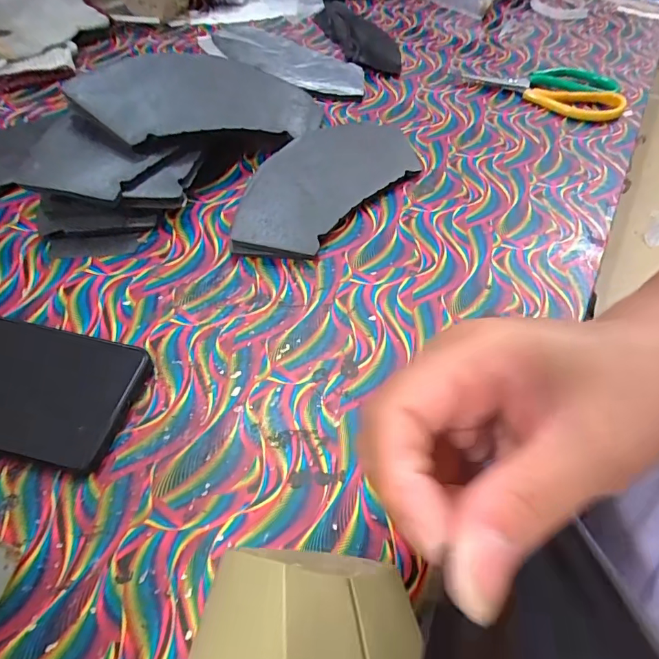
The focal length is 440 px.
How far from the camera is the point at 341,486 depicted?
0.238 metres

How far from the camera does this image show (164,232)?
1.132 feet

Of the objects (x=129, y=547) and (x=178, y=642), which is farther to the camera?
(x=129, y=547)

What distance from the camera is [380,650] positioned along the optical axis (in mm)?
112

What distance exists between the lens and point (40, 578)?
206 mm

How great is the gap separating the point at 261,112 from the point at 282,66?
0.407ft

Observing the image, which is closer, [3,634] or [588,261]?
[3,634]

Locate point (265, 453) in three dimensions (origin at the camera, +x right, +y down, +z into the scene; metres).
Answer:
(-0.036, 0.069, 0.246)

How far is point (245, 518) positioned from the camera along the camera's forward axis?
0.742 feet

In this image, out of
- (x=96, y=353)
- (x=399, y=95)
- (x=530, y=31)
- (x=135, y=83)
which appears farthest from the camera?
(x=530, y=31)

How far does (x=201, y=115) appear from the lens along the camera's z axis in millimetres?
363

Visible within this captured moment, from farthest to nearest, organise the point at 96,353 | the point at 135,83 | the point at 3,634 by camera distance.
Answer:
the point at 135,83
the point at 96,353
the point at 3,634

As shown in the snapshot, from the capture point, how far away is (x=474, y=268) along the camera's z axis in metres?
0.339

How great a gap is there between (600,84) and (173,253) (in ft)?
1.768

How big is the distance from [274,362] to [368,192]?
0.181 meters

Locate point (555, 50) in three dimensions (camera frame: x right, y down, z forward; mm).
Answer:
(303, -374, 591)

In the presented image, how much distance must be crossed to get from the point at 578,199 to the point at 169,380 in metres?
0.377

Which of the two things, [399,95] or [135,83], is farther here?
[399,95]

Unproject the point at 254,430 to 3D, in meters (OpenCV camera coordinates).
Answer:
(-0.043, 0.058, 0.253)

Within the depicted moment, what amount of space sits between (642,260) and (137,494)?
1.670 meters

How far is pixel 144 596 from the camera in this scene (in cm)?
20.4

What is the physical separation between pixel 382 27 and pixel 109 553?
679 mm

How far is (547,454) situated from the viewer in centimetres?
12.6
